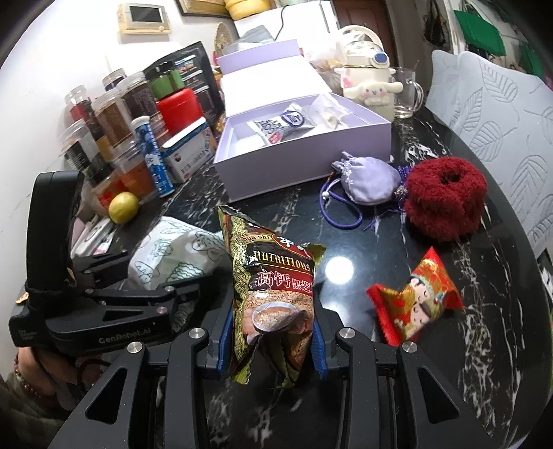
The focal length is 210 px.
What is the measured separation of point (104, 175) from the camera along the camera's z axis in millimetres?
292

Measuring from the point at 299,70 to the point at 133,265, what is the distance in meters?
0.514

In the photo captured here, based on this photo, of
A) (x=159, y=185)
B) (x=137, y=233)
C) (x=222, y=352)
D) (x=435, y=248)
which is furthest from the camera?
(x=159, y=185)

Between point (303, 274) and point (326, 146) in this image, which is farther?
point (326, 146)

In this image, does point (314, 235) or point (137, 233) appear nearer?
point (314, 235)

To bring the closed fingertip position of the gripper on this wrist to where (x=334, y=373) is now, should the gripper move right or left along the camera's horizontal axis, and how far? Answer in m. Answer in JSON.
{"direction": "right", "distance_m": 0.022}

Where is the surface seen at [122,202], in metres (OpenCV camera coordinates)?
(-0.254, -0.056, 0.295)

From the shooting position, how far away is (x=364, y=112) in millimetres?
258

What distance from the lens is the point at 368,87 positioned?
0.245 m

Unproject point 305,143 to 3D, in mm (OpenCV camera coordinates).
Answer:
(36, -102, 219)

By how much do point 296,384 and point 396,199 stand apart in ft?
0.611

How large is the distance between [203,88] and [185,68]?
0.080m

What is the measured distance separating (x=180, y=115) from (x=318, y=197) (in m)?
0.340

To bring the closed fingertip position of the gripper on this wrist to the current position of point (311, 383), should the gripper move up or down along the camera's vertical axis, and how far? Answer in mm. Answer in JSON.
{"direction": "down", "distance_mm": 59}

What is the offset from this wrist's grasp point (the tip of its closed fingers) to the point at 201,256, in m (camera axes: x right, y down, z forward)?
(-0.058, -0.020, 0.036)

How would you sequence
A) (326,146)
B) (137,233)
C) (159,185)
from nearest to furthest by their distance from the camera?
(326,146) → (137,233) → (159,185)

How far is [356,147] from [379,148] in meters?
0.034

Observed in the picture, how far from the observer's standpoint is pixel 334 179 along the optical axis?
23.9 centimetres

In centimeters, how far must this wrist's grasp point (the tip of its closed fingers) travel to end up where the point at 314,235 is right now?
8.5

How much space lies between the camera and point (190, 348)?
6.8 cm

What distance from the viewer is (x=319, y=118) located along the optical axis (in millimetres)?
353

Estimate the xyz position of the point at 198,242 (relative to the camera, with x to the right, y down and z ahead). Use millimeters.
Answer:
(-59, 6, 164)

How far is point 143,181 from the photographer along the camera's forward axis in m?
0.321

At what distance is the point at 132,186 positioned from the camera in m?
0.321

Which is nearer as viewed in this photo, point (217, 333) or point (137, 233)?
point (217, 333)

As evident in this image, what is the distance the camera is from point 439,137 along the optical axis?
0.856 feet

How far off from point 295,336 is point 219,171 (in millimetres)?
201
